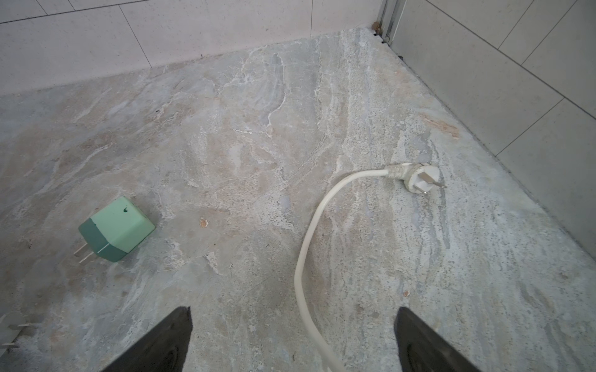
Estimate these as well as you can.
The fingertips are 9 cm off the work surface.
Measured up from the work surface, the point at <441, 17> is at 4 cm.
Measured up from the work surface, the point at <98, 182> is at 0 cm.
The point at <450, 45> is 2 cm above the work surface.
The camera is 20 cm above the work surface.
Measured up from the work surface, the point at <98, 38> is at 4 cm.
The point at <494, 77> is 2 cm above the work surface.
